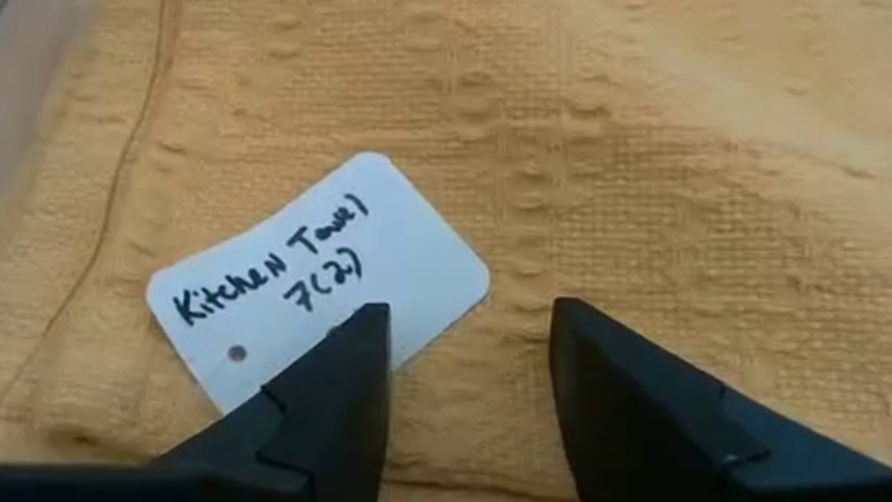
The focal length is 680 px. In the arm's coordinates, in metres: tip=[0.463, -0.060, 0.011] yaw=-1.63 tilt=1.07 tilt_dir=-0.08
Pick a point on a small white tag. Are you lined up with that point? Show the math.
Small white tag: pixel (320, 279)
Where the gripper would land if it went straight down: (477, 337)
Error right in the picture: about -0.027 m
Error up in the picture: about 0.010 m
Picture right, in the arm's axes = (cos(yaw), sin(yaw)) = (cos(-1.63), sin(-1.63)) = (-0.059, -0.998)
Picture up, in the arm's axes = (-sin(yaw), cos(yaw)) = (0.998, -0.059)
Move = error right * picture right + error up * picture up = -0.027 * (-0.059, -0.998) + 0.010 * (0.998, -0.059) = (0.012, 0.026) m
New position = tip + move = (0.463, -0.060) + (0.012, 0.026) = (0.475, -0.034) m
Length of the move = sqrt(0.012^2 + 0.026^2) = 0.029 m
Lined up (within 0.02 m)? 0.029 >= 0.02, so no
